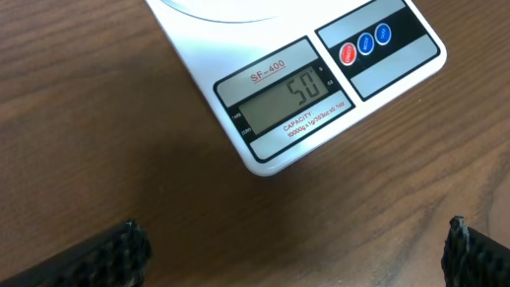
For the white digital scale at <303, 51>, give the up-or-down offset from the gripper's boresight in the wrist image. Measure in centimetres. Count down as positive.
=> -2.9
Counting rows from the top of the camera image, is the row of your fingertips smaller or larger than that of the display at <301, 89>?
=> larger
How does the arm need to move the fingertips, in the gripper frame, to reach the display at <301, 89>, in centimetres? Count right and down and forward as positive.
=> [+0.2, -1.0, +11.2]
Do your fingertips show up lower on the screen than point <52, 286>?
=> no
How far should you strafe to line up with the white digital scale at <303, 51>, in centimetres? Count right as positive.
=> +0.4
